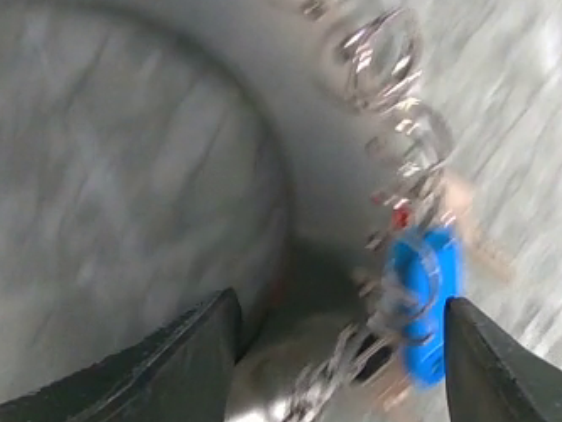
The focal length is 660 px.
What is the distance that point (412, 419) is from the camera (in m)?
0.195

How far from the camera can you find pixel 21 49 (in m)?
0.124

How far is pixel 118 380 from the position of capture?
9.5 cm

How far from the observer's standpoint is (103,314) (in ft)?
0.468

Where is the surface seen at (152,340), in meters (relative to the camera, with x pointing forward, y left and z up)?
(0.115, 0.021, -0.022)

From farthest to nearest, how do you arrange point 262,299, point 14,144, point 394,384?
point 394,384 > point 262,299 > point 14,144

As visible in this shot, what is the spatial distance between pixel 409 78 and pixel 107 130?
7.5 cm

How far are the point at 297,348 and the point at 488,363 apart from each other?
0.077 meters

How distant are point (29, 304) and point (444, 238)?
0.338 ft

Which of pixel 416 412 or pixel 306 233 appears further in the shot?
pixel 416 412

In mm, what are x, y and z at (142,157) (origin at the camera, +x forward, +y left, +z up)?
(139, 28, 11)

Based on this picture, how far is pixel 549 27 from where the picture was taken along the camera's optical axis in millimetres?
185

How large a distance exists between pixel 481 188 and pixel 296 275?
0.063 metres

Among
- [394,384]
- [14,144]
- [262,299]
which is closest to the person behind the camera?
[14,144]

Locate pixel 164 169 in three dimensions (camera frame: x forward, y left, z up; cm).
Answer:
(14.1, 2.4, 0.8)

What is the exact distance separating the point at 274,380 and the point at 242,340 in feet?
0.053

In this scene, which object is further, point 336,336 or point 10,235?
point 336,336

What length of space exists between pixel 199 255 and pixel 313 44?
54 mm

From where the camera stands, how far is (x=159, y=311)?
148mm

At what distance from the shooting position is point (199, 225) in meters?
0.148

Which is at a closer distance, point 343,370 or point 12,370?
point 12,370

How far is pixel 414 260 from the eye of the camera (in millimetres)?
171

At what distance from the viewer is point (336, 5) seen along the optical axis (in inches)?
5.95
